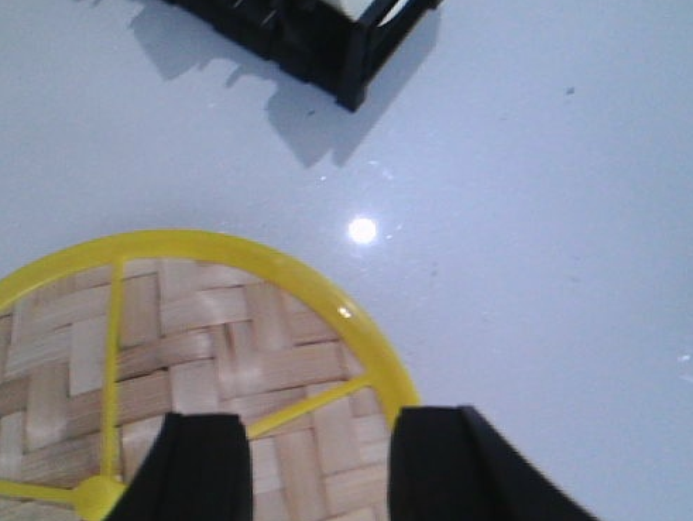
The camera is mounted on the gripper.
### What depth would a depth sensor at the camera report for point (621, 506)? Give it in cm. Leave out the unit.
38.5

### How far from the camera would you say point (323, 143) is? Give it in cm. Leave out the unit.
46.1

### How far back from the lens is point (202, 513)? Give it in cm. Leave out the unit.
8.5

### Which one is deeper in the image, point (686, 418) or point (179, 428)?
point (686, 418)

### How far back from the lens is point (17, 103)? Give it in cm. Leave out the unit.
45.8

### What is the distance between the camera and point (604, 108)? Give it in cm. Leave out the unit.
48.7

